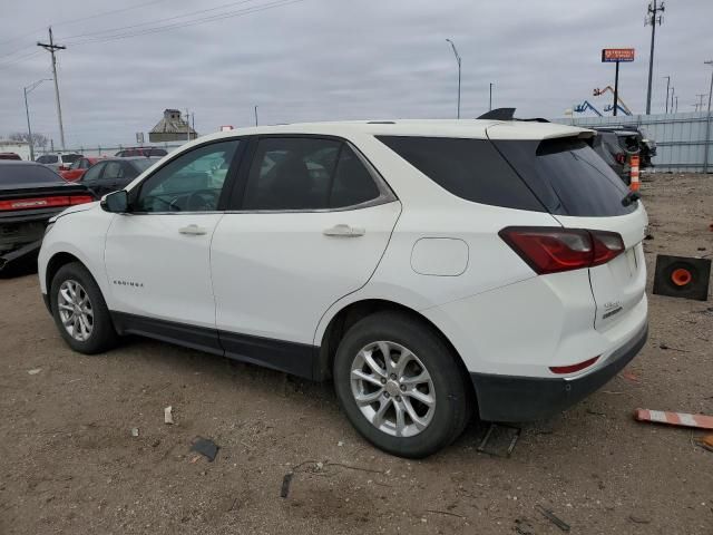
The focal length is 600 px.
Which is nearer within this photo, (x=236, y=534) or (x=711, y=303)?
(x=236, y=534)

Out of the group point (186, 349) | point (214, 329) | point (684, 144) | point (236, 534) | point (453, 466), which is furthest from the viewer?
point (684, 144)

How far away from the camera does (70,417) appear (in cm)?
384

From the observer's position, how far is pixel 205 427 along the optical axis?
3.67 m

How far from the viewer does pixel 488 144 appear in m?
2.95

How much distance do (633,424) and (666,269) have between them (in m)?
3.02

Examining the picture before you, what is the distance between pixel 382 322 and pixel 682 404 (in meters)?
2.13

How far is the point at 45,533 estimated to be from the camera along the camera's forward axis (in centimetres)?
272

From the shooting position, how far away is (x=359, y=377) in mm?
3266

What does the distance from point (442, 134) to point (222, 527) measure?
218 centimetres

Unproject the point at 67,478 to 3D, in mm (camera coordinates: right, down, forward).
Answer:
(-1515, 1106, 3143)

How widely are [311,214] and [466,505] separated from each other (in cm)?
170

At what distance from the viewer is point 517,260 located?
106 inches

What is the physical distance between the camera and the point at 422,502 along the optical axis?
2.87m

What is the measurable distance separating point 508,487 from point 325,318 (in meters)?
1.27

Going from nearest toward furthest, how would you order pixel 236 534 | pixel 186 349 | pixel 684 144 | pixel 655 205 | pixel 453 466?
1. pixel 236 534
2. pixel 453 466
3. pixel 186 349
4. pixel 655 205
5. pixel 684 144

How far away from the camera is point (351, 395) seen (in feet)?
10.9

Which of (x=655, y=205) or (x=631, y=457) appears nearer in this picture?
(x=631, y=457)

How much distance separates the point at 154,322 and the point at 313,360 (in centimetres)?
147

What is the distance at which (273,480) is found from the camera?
3.08 metres

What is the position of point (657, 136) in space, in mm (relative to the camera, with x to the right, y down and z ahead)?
(14256, -6193, 28375)

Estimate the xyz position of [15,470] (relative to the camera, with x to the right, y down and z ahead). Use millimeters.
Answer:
(-1838, 1094, 3229)
